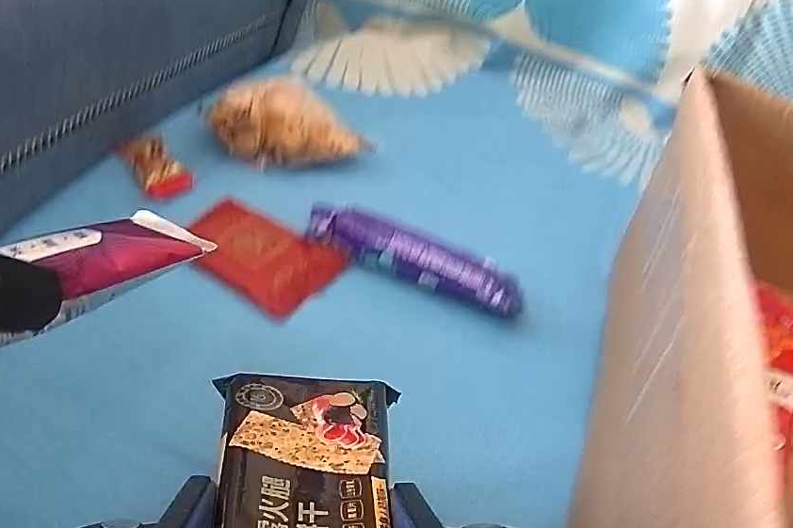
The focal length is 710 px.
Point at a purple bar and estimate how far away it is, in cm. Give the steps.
Position in the image: (376, 242)
Endpoints: (310, 216), (522, 299)
Size in pixels = sqrt((522 - 310)^2 + (299 - 216)^2) = 228 px
True size: about 11.4 cm
Depth = focal length * true size / size in pixels = 710 * 11.4 / 228 = 35.5 cm
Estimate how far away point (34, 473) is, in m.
0.240
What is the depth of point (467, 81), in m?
0.533
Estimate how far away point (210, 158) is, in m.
0.414
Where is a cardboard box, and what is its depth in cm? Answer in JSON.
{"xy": [685, 377], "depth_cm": 16.7}
